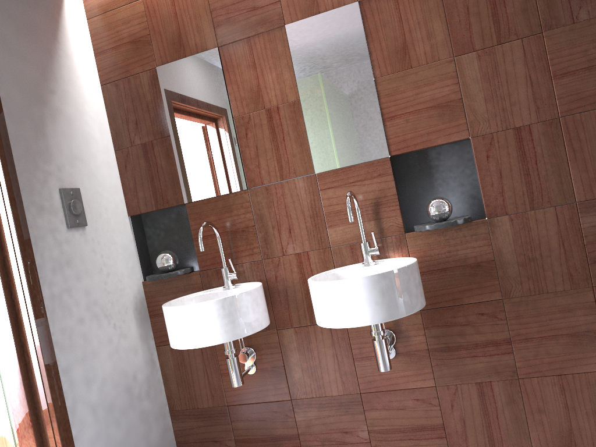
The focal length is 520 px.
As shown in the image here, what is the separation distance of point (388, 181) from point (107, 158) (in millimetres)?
1296

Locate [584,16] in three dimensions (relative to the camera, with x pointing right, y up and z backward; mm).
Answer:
(1025, 740, -1845)

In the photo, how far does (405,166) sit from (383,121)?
0.74 feet

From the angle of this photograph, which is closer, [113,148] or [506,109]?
[506,109]

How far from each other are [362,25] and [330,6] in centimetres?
16

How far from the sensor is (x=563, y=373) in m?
1.96

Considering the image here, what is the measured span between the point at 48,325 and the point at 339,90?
144 centimetres

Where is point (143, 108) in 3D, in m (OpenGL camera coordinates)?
(-0.72, 0.53, -2.40)

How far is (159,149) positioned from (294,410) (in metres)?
1.33

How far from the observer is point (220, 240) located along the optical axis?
2273 mm

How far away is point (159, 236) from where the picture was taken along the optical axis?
8.38 feet

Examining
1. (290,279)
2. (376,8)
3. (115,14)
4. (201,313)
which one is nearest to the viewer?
(201,313)

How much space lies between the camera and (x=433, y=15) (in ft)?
6.56

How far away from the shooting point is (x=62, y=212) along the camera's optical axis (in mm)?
2063

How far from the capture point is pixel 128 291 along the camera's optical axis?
236cm

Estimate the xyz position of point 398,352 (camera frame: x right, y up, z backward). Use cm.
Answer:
(42, -53, -213)

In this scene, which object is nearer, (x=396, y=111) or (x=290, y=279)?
(x=396, y=111)

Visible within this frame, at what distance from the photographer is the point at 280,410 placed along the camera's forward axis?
231 cm

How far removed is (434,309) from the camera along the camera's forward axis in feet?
6.82

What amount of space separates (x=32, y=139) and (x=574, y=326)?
2.18m

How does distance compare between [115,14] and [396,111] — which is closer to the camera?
[396,111]

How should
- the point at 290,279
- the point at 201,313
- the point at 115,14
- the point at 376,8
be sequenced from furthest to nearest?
the point at 115,14
the point at 290,279
the point at 376,8
the point at 201,313

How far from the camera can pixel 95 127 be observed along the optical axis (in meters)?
2.36
